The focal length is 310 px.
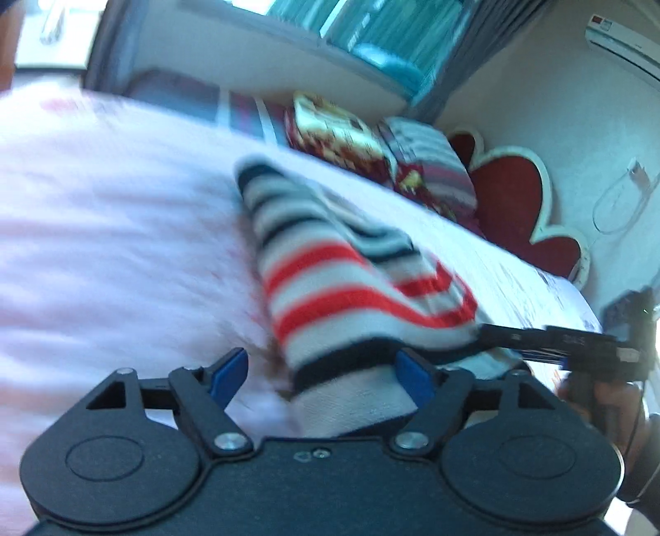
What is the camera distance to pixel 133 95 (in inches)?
35.05

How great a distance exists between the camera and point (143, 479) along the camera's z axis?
45mm

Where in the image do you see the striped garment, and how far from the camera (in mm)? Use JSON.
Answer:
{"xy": [330, 289], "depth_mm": 176}

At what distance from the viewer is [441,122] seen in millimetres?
1818

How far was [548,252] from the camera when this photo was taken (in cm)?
126.8

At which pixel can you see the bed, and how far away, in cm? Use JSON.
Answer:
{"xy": [103, 231], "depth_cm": 16.6}

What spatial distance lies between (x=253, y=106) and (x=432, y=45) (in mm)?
1397

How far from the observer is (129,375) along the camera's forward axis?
0.277 feet

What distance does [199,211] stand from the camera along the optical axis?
0.748 ft

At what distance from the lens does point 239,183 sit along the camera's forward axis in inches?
9.76

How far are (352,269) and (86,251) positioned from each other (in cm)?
17.0

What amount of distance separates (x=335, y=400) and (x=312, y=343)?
0.107 feet

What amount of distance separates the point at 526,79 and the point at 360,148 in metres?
1.48

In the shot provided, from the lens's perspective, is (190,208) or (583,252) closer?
(190,208)

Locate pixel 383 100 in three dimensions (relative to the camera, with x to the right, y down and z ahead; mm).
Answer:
(387, -1125, 1651)

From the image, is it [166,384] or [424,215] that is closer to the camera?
[166,384]

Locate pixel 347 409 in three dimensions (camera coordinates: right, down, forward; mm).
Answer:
(12, 60, 135)

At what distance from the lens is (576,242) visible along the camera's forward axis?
113.0 centimetres

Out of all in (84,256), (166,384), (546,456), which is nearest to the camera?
(546,456)
